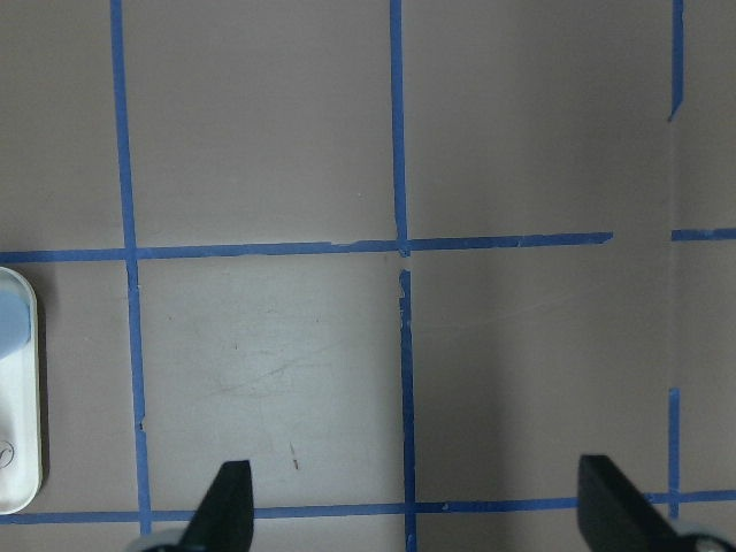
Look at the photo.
Say the depth of the spot at pixel (69, 40).
(1) 28.9 cm
(2) 112.5 cm
(3) 45.5 cm
(4) 71.5 cm
Answer:
3
Please determine how far apart the spot at pixel (261, 183) and the spot at pixel (596, 363) are.
(1) 16.7 cm
(2) 8.3 cm
(3) 33.6 cm
(4) 4.1 cm
Answer:
3
Does the camera see the spot at pixel (239, 466) at a greater distance than the spot at pixel (242, 216)?
(1) No
(2) Yes
Answer:
1
What's the distance from my viewpoint to the spot at pixel (669, 214)?
(1) 46.6 cm
(2) 68.9 cm
Answer:
1
Where along the depth axis is the spot at pixel (376, 418), counting from the camera?
(1) 47.6 cm
(2) 27.9 cm
(3) 138.7 cm
(4) 81.2 cm
Answer:
1
Work out how far the spot at pixel (596, 363) is from the camera's viewpoint.
(1) 211.0 cm
(2) 47.4 cm
(3) 128.2 cm
(4) 77.9 cm
Answer:
2
